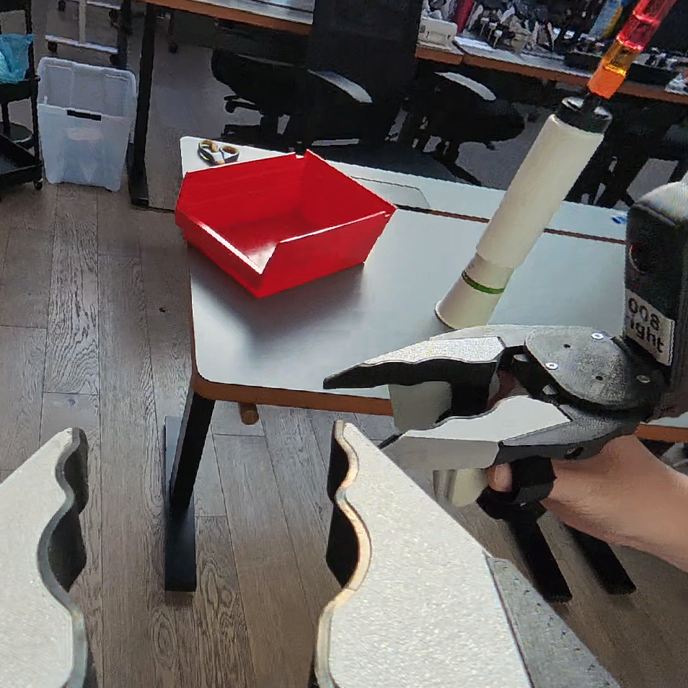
Query: depth from camera for the spot at [71, 33]
Give it in m. No need to be exact.
Result: 4.0
Query: Roughly how far is the spot at [192, 484] from the spot at [212, 190] in the actual scene? Give it in m. No need to be exact.
Result: 0.7
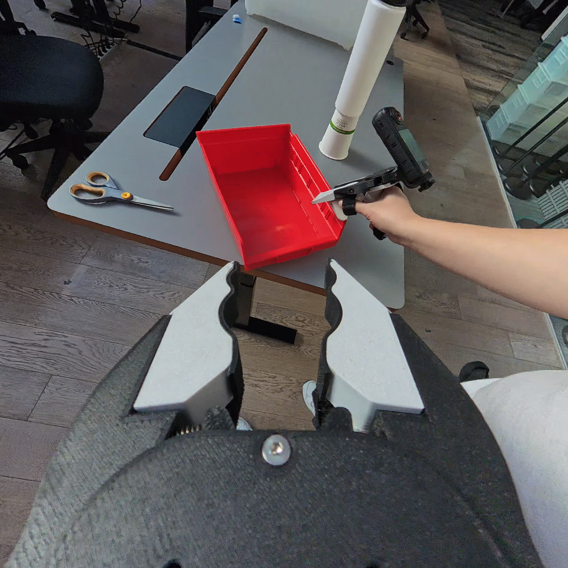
Query: depth from camera for the spot at [465, 265]
Give it in m. No need to be exact.
Result: 0.3
Query: Roughly how far is the spot at [452, 469] from the spot at [465, 265] in the actual scene? Give it in m. No need to be exact.
Result: 0.4
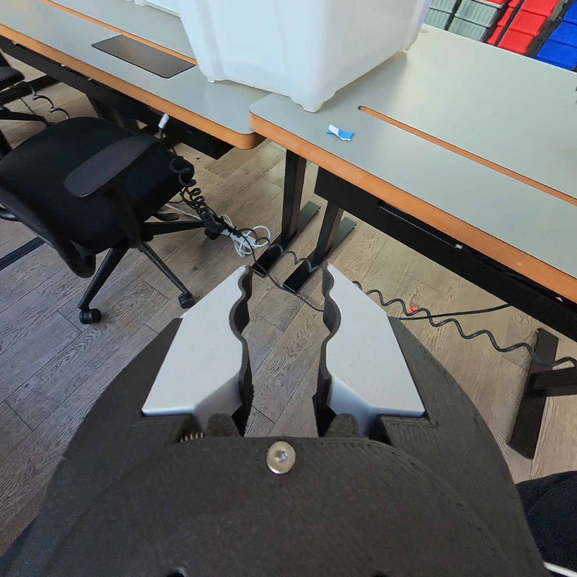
Query: depth from camera for the spot at [6, 257]
Give it in m. No need to be exact.
Result: 1.1
Query: Roughly how far is the spot at [370, 124] from the spot at [522, 448] in the actual scene? Give it in m. No need to be exact.
Result: 1.2
